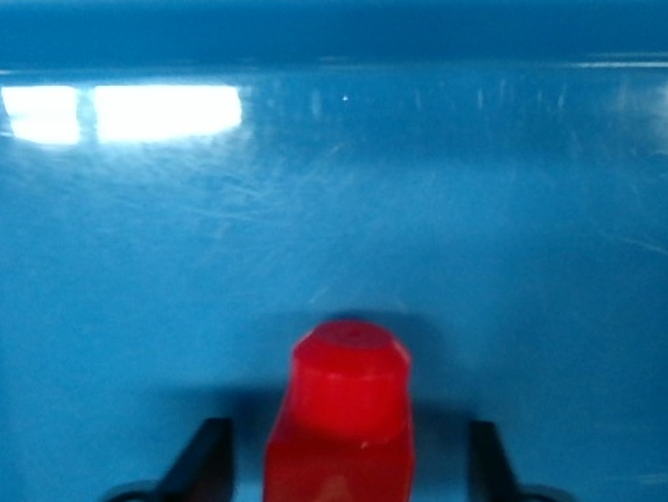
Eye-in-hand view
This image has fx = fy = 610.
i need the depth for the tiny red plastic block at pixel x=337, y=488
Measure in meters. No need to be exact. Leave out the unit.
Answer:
0.13
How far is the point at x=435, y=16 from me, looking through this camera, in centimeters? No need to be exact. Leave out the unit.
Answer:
11
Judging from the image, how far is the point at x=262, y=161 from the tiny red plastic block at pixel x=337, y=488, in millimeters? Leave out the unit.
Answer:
73
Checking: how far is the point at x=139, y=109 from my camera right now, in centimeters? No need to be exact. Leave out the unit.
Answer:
14
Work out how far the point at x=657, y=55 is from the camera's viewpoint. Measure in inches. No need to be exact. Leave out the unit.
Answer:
5
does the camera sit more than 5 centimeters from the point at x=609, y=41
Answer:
yes
